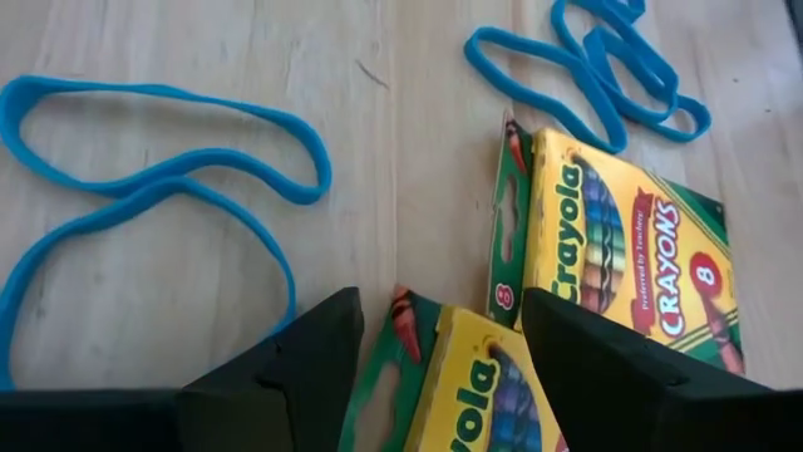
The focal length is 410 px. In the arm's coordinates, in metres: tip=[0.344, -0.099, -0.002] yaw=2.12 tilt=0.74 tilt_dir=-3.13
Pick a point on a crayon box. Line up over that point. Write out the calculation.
Crayon box: pixel (468, 388)
Spot straight below the gripper: (441, 301)
Offset right in the image ≈ 0.007 m
Offset up in the image ≈ -0.022 m
Image right, in the arm's axes = (cos(yaw), sin(yaw)) = (cos(2.12), sin(2.12)) = (-0.522, 0.853)
Image up, in the arm's axes = (-sin(yaw), cos(yaw)) = (-0.853, -0.522)
Move = offset right * image right + offset up * image up = 0.007 * (-0.522, 0.853) + (-0.022) * (-0.853, -0.522) = (0.015, 0.017) m
New position = tip + move = (0.344, -0.099) + (0.015, 0.017) = (0.359, -0.082) m
Length of the move = sqrt(0.015^2 + 0.017^2) = 0.023 m
Lined up before moving (within 0.02 m)? 0.023 >= 0.02, so no
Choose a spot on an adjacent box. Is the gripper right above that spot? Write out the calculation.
Adjacent box: pixel (617, 250)
Spot straight below the gripper: (441, 301)
Offset right in the image ≈ 0.067 m
Offset up in the image ≈ 0.019 m
Image right, in the arm's axes = (cos(yaw), sin(yaw)) = (cos(2.12), sin(2.12)) = (-0.522, 0.853)
Image up, in the arm's axes = (-sin(yaw), cos(yaw)) = (-0.853, -0.522)
Move = offset right * image right + offset up * image up = 0.067 * (-0.522, 0.853) + 0.019 * (-0.853, -0.522) = (-0.051, 0.047) m
New position = tip + move = (0.344, -0.099) + (-0.051, 0.047) = (0.293, -0.052) m
Length of the move = sqrt((-0.051)^2 + 0.047^2) = 0.069 m
Lined up (within 0.02 m)? 0.069 >= 0.02, so no
